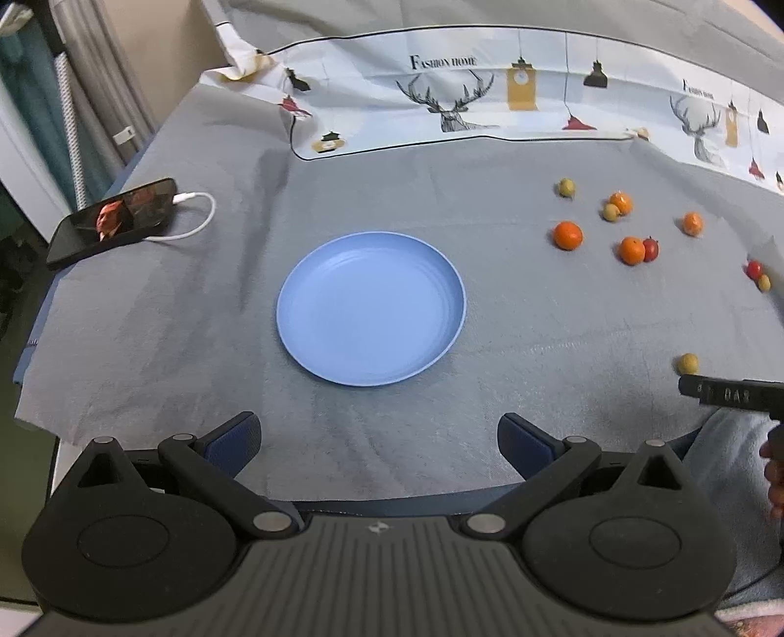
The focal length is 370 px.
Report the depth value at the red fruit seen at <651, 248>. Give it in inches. 15.1
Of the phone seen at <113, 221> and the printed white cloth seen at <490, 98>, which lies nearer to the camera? phone
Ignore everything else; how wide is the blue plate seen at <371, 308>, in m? 0.196
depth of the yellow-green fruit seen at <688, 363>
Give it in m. 0.299
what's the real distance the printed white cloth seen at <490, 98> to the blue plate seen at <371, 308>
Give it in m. 0.516
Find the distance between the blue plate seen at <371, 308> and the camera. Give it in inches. 15.3
